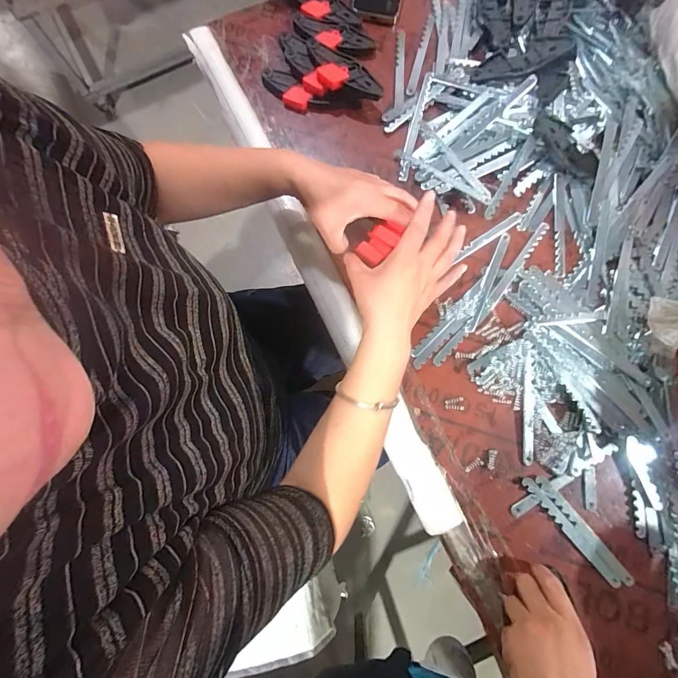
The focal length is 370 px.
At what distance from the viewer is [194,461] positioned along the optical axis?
0.774ft

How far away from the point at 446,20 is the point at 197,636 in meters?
0.78

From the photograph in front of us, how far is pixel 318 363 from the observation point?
2.121 feet

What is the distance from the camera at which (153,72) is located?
4.130 ft

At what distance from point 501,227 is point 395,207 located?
6.80 inches

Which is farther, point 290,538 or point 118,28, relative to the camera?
point 118,28

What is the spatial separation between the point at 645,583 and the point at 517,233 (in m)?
0.44

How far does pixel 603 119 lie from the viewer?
1.680 feet

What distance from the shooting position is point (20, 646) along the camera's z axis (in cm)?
13.8

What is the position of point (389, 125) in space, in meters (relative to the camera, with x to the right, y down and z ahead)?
(0.072, -0.301, 0.518)

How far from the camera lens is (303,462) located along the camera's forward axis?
1.165 feet

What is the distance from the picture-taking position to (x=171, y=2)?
1.43 meters

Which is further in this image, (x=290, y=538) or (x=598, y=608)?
(x=598, y=608)

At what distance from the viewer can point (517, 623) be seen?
14.16 inches

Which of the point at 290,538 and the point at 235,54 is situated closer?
the point at 290,538

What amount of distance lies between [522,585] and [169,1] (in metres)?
2.07

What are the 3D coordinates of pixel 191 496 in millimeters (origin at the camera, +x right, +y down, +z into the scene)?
(-91, 98, 228)

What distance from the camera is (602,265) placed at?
48.3 centimetres

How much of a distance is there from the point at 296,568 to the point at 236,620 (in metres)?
0.07

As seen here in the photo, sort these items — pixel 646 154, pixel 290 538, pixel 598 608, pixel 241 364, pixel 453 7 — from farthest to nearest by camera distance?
1. pixel 453 7
2. pixel 646 154
3. pixel 598 608
4. pixel 241 364
5. pixel 290 538

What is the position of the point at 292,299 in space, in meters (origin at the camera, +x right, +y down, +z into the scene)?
(-0.082, -0.069, 0.648)

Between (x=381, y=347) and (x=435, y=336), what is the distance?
12.4 cm

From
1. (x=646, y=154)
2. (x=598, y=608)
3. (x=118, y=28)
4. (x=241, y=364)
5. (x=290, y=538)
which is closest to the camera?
(x=290, y=538)
